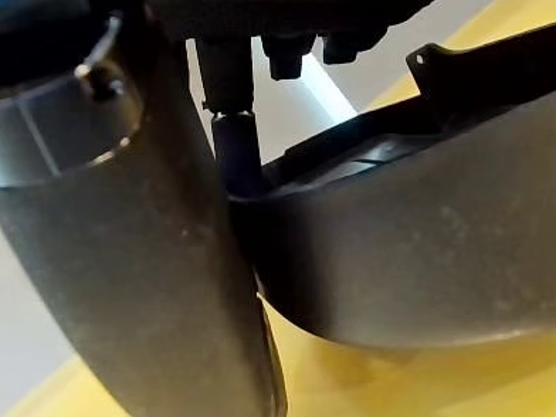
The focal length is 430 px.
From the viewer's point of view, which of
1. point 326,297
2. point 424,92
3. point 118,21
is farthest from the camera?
point 424,92

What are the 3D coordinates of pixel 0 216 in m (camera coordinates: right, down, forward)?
(-0.044, 0.001, 0.065)

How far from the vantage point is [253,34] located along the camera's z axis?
0.232 feet

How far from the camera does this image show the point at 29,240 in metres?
0.07

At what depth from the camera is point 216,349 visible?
8.0cm

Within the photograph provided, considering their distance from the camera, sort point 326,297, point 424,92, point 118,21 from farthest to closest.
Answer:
1. point 424,92
2. point 326,297
3. point 118,21

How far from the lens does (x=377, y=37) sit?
0.339 feet

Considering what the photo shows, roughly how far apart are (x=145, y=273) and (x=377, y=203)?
0.04 metres

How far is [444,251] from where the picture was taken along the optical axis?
0.07 metres

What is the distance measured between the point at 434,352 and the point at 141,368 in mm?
55

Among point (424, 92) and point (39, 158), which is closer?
point (39, 158)

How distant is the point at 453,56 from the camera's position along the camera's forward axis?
0.535 ft

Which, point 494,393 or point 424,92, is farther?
point 424,92

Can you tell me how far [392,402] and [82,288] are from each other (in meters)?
0.07

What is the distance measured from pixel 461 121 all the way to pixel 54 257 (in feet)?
0.45

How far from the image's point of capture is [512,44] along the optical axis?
141 millimetres

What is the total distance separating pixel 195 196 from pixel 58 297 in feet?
0.10

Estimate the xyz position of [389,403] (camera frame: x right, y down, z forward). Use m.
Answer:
(0.023, 0.040, 0.091)

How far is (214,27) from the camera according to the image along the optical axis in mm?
68

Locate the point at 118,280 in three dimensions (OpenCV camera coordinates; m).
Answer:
(-0.027, 0.012, 0.071)

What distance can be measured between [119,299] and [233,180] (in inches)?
1.51

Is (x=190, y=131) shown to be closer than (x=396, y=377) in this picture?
Yes

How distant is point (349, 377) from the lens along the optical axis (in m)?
0.10
